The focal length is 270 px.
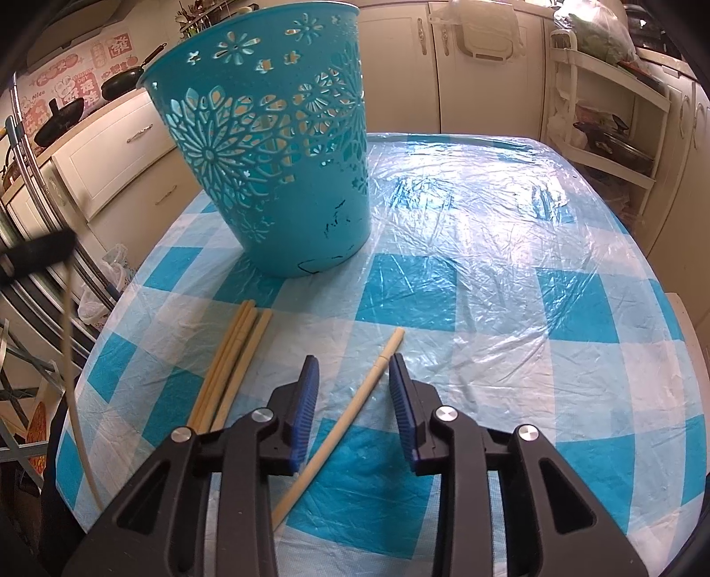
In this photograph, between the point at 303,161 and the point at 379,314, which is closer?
the point at 303,161

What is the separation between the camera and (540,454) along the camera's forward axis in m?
0.054

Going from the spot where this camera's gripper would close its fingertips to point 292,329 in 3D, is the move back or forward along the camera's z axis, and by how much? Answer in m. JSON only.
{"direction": "forward", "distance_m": 0.023}

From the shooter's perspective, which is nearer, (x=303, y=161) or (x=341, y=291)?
(x=303, y=161)

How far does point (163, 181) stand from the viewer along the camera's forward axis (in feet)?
3.011

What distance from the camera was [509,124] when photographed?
2.206 ft

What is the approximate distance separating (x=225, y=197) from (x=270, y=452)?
4.93 inches

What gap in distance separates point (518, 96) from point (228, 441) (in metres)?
1.021

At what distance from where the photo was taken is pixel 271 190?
0.124 meters

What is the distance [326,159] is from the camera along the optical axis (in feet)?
0.407

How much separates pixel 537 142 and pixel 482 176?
0.158 meters

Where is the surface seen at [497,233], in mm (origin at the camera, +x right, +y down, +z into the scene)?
(103, -46, 175)

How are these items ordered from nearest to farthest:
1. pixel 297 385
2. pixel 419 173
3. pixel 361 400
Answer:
pixel 297 385 < pixel 361 400 < pixel 419 173

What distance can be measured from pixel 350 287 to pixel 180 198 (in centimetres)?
129.0

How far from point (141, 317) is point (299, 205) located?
176 millimetres

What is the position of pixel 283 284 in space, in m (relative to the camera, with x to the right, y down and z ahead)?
(-0.048, -0.008, 0.178)

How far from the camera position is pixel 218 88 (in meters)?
0.076

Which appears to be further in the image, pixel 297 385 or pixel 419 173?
pixel 419 173

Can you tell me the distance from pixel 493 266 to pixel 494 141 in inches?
8.92

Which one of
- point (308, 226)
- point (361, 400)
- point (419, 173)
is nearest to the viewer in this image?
point (361, 400)

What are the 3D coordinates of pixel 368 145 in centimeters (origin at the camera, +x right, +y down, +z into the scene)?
(1.6, -18.7, 30.2)

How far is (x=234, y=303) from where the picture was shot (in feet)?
0.570

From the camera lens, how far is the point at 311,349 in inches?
5.59

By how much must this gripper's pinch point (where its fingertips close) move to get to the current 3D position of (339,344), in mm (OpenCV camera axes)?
(-9, -12, 12)

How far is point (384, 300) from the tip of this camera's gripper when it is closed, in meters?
0.046

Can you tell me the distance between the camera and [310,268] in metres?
0.174

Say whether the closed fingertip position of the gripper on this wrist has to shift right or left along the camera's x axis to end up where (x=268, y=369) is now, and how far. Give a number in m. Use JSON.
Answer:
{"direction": "left", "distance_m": 0.047}
